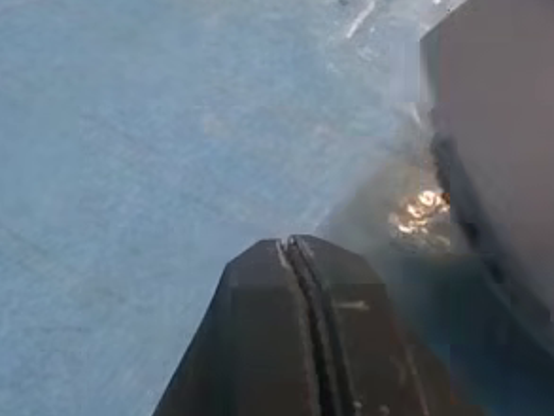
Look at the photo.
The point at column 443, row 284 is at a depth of 15.2 cm.
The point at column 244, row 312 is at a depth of 7.6 cm.
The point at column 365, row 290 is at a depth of 8.2 cm.
